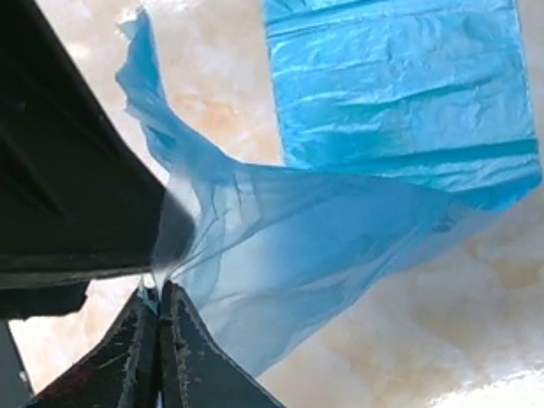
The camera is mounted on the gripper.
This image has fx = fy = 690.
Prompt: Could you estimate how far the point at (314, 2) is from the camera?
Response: 34.6 centimeters

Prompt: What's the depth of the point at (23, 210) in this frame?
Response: 12.4 centimeters

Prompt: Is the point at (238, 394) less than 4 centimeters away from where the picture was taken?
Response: no

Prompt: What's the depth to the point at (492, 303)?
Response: 32.6 centimeters

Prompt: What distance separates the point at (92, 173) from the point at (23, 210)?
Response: 1.9 centimeters

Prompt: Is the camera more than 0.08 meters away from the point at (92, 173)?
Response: yes

